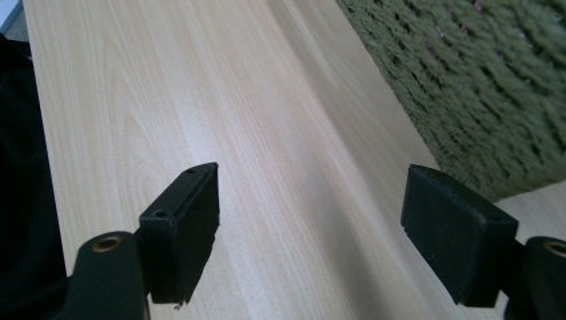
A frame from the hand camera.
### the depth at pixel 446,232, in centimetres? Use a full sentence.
Measured from the camera, pixel 446,232 is 7.7cm away.

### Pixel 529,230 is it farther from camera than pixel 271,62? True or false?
false

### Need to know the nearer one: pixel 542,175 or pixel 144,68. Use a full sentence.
In the depth comparison of pixel 542,175 and pixel 144,68, the closer one is pixel 542,175.

